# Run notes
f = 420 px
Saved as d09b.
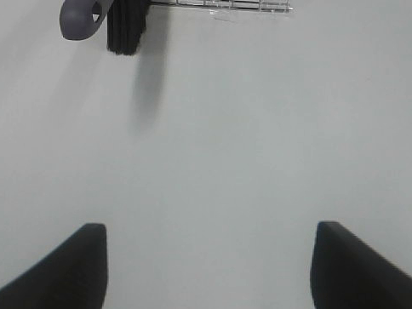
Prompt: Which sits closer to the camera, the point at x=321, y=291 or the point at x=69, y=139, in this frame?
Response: It looks like the point at x=321, y=291 is nearer.

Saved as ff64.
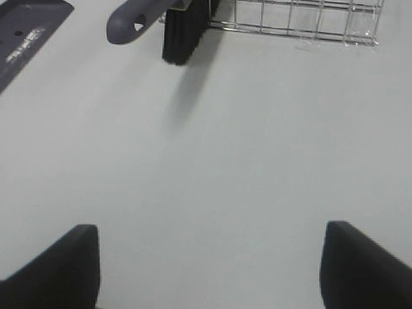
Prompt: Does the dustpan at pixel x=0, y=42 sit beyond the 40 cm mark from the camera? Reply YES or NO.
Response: YES

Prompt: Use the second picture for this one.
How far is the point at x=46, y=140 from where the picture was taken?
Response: 46.3 cm from the camera.

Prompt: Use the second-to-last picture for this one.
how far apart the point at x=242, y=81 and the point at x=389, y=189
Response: Around 19.2 cm, point to point.

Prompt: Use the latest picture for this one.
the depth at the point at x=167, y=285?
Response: Roughly 35.8 cm from the viewpoint.

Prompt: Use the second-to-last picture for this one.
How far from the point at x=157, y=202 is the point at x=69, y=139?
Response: I'd say 11.6 cm.

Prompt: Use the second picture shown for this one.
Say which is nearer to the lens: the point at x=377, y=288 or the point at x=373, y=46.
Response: The nearer one is the point at x=377, y=288.

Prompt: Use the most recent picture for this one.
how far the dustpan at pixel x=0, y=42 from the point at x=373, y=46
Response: It's about 49.3 cm.

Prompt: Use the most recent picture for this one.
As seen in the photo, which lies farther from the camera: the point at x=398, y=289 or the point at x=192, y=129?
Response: The point at x=192, y=129, it's more distant.

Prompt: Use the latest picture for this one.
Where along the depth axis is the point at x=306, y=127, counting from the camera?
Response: 46.5 cm or so.

